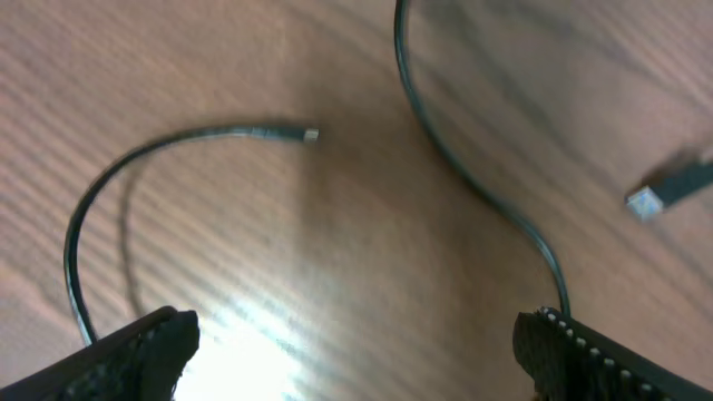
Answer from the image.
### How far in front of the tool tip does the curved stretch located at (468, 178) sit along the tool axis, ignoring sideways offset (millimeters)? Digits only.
108

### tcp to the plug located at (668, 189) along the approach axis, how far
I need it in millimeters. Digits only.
107

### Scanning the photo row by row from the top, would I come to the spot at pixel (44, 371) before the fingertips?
no

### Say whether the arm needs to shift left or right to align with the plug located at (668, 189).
right

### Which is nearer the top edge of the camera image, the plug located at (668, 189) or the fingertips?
the plug located at (668, 189)

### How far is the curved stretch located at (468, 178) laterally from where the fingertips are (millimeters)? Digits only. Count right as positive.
+59

